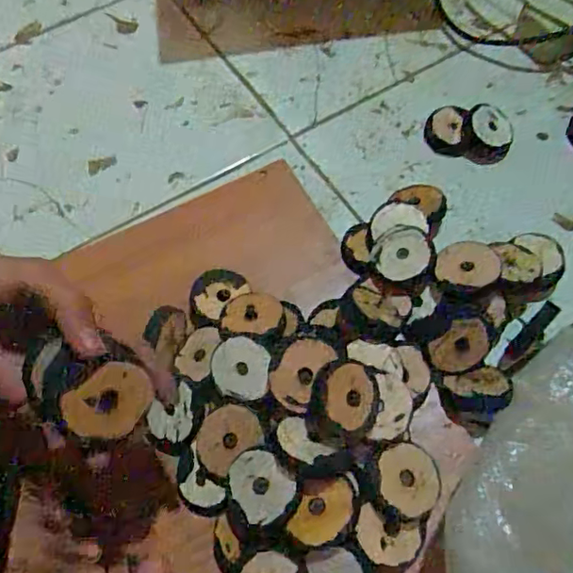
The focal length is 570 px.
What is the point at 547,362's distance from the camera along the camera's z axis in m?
0.427

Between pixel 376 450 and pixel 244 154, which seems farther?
pixel 244 154

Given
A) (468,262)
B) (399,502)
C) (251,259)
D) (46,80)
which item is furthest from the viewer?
(46,80)

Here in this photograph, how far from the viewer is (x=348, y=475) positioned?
1.201 feet

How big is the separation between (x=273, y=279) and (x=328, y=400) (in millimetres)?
169

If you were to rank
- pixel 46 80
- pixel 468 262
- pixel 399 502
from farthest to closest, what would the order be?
pixel 46 80, pixel 468 262, pixel 399 502

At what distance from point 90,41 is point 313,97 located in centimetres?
27.4

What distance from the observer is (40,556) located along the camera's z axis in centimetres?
35.8

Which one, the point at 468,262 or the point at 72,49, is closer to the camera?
the point at 468,262

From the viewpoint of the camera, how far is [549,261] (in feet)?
1.522

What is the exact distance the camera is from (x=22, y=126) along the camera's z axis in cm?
59.1

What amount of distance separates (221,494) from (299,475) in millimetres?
70

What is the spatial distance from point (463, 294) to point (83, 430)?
30.2 cm

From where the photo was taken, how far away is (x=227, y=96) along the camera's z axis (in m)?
0.600

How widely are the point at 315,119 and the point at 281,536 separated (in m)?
0.397

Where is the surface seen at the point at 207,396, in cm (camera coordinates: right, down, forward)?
(-5.7, 7.9, 41.0)

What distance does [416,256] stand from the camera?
17.78 inches

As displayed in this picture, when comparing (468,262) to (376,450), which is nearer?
(376,450)

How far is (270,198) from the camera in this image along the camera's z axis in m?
0.534

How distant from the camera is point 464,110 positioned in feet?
1.834

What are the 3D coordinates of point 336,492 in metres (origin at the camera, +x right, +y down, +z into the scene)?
(0.032, 0.132, 0.363)

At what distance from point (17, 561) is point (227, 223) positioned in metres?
0.310

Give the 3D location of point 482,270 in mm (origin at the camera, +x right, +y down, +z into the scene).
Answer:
(151, -12, 436)
